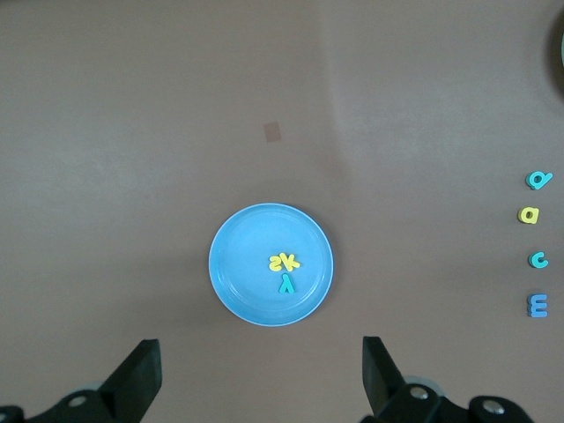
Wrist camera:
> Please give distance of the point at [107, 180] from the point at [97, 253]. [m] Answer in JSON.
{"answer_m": 0.128}
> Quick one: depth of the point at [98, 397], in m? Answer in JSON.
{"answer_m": 0.106}
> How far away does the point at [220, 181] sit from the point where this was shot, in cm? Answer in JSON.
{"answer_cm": 55.8}
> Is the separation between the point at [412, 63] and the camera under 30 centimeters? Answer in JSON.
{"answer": false}
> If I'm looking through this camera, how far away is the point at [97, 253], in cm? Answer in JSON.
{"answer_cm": 58.5}
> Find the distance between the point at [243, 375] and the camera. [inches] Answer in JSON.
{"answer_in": 22.9}
